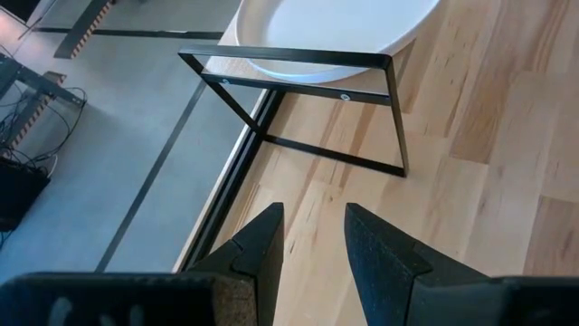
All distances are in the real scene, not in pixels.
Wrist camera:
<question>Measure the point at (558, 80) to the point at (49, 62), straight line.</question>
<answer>roughly 4.03 m</answer>
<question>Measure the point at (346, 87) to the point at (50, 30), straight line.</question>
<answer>roughly 4.52 m</answer>
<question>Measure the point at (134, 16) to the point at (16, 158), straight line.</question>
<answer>roughly 1.57 m</answer>
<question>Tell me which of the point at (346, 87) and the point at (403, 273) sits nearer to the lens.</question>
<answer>The point at (403, 273) sits closer.</answer>
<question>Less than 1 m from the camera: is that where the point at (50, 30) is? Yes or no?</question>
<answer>No</answer>
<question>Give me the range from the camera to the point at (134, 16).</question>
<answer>Somewhere near 2.69 m.</answer>
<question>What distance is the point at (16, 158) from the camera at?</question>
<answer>Roughly 2.37 m.</answer>
